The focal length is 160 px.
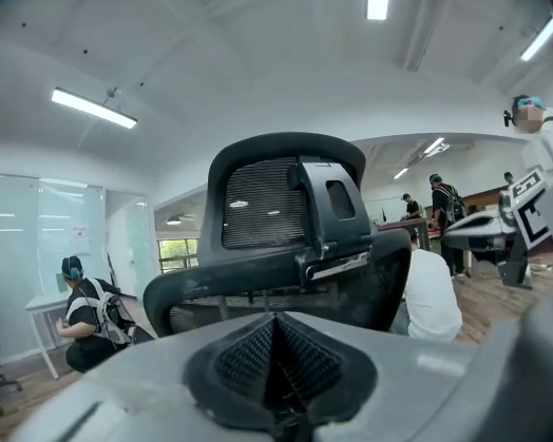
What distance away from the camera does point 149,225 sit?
270.6cm

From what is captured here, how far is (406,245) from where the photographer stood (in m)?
0.268

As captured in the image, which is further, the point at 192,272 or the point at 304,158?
the point at 304,158

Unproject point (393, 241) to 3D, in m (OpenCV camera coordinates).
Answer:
(0.209, 0.034, 0.249)

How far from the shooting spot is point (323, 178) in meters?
0.177

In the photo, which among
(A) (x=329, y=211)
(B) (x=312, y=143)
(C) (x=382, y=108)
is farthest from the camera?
(C) (x=382, y=108)

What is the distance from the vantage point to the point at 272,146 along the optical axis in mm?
200

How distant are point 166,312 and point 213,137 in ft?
9.720

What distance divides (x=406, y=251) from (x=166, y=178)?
375.3 centimetres

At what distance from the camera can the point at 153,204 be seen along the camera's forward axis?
2.890 metres

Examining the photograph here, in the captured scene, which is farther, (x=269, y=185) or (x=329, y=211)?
(x=269, y=185)

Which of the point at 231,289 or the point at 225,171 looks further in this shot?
the point at 225,171

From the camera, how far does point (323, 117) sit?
6.348ft

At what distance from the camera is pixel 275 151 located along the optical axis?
0.203 metres

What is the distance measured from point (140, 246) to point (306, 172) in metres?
3.880

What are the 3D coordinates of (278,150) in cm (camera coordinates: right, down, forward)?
(0.3, -9.4, 20.2)

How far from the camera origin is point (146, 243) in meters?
2.643

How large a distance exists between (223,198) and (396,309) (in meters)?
0.442

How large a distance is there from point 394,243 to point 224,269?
0.931 ft

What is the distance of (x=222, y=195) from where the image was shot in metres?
0.219

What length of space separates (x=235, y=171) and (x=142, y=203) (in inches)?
148.59

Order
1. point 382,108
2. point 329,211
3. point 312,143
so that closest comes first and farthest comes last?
point 329,211 → point 312,143 → point 382,108

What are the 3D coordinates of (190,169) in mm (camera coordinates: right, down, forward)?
(-1561, -966, 2625)
